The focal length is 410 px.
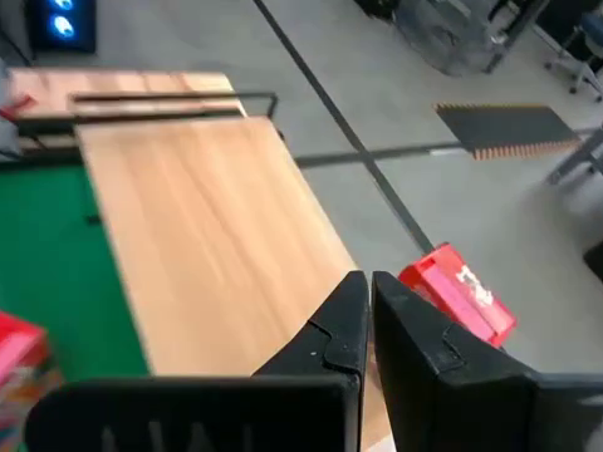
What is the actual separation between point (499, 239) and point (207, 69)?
1742 mm

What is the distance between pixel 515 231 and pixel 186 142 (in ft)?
7.012

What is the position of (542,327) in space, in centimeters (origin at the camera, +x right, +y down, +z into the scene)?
(109.9, 46.3, 177.1)

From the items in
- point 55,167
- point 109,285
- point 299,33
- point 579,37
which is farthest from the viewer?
point 579,37

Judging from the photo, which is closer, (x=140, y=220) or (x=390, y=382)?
(x=390, y=382)

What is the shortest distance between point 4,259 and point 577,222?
9.167ft

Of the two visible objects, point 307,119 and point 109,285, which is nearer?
point 109,285

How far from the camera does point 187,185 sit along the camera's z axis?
1.281 ft

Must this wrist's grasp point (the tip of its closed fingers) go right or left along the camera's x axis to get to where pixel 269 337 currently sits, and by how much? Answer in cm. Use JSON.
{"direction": "left", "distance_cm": 4.5}

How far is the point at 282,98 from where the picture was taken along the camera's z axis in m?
2.170

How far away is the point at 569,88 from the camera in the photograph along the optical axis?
372.7cm

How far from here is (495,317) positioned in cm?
24.4

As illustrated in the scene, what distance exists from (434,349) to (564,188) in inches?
120.40

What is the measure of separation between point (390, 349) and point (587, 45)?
4781mm

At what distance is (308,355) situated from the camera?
0.063 meters

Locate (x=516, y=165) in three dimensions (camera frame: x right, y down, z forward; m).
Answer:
(1.413, -0.400, 2.556)

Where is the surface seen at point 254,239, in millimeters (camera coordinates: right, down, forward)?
(-42, 12, 378)

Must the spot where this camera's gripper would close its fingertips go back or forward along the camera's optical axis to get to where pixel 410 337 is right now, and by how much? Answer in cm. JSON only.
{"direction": "back", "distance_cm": 3.9}

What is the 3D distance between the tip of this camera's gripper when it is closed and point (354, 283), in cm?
1.5

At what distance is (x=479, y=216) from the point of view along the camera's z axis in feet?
6.898

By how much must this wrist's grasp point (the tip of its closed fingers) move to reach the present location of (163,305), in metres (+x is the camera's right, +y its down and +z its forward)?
(-0.123, 0.042, 0.209)

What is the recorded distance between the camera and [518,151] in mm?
2666

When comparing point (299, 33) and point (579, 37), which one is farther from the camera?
point (579, 37)

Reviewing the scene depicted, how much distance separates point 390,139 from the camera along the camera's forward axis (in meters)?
2.259

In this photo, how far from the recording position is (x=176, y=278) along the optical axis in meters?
0.333

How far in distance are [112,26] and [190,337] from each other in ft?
7.397

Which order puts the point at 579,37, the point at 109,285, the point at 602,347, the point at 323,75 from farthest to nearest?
the point at 579,37 > the point at 323,75 > the point at 602,347 > the point at 109,285
